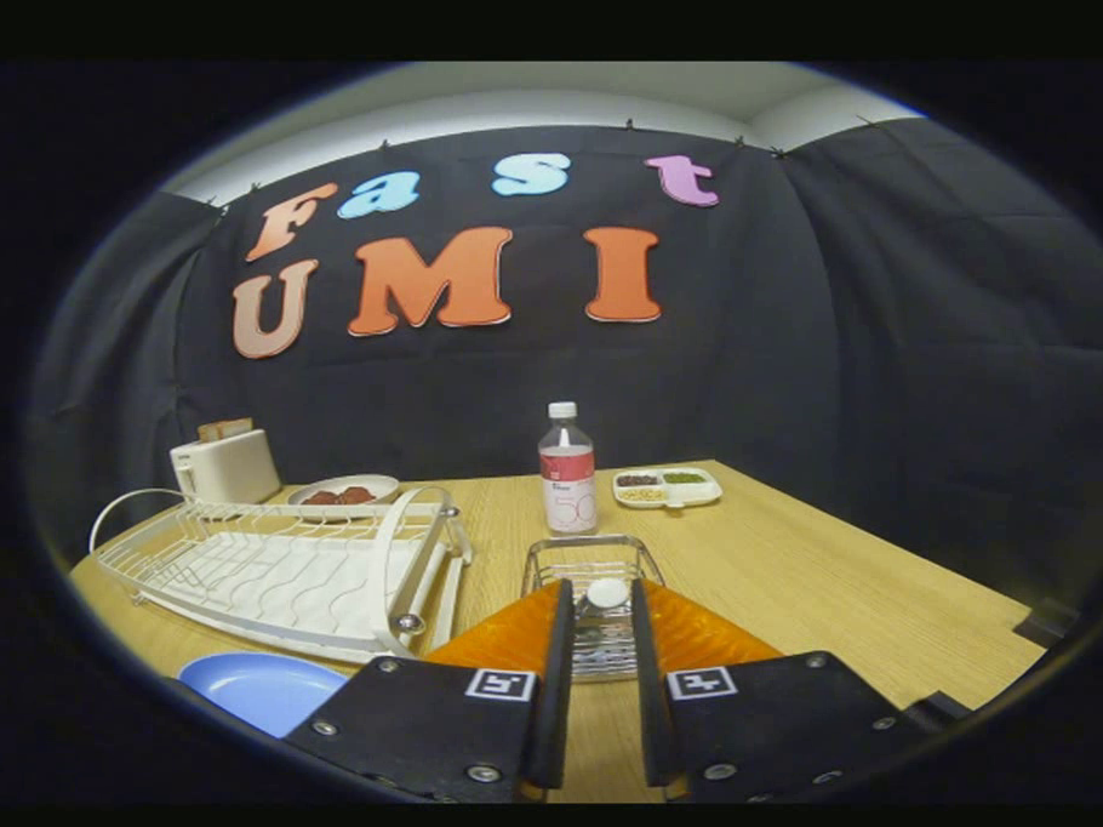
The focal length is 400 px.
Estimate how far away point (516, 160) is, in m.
0.610
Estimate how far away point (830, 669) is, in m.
0.062
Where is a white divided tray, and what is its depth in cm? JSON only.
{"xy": [666, 488], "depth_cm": 57.0}
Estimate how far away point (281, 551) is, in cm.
34.1
